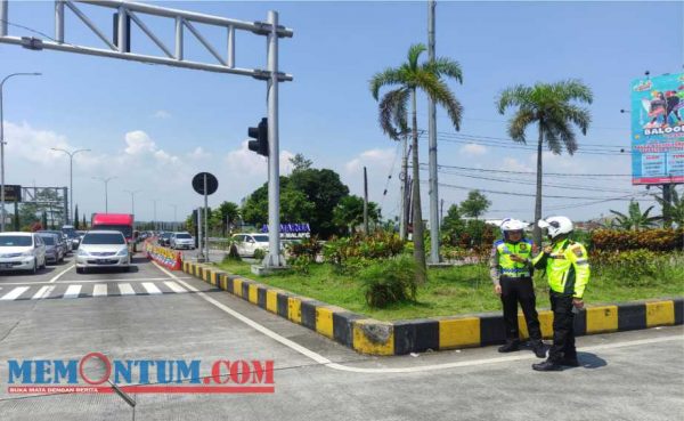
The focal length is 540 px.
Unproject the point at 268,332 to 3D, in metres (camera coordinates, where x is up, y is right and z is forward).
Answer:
(-1.72, -1.04, 7.67)

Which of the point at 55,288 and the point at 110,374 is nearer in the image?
the point at 110,374

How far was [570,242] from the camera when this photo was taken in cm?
580

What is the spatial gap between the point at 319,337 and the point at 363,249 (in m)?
6.61

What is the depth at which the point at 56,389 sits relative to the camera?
16.4 feet

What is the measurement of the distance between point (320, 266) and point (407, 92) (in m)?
5.35

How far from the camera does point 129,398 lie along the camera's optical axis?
15.3ft

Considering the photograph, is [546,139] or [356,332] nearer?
[356,332]

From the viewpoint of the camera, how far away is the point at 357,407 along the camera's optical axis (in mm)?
4422

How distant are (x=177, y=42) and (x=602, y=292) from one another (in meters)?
10.5

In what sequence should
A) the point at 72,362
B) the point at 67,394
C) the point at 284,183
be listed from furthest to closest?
1. the point at 284,183
2. the point at 72,362
3. the point at 67,394

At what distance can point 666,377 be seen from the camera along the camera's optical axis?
17.3 ft

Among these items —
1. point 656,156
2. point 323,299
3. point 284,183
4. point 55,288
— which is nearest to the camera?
point 323,299

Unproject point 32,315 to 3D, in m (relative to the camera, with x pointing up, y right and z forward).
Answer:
(-1.79, -5.28, 9.30)

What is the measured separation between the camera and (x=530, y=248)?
635cm

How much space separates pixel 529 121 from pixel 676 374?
12.5 m

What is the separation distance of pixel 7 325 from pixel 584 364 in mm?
8066

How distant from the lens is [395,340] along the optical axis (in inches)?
248

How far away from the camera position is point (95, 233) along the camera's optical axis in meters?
19.5

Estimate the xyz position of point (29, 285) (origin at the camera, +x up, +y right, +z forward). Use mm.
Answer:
(-1971, -8196, 14266)

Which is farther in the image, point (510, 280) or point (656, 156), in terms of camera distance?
point (656, 156)

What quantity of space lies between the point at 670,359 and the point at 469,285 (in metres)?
4.79

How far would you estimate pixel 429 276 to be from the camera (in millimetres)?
12219
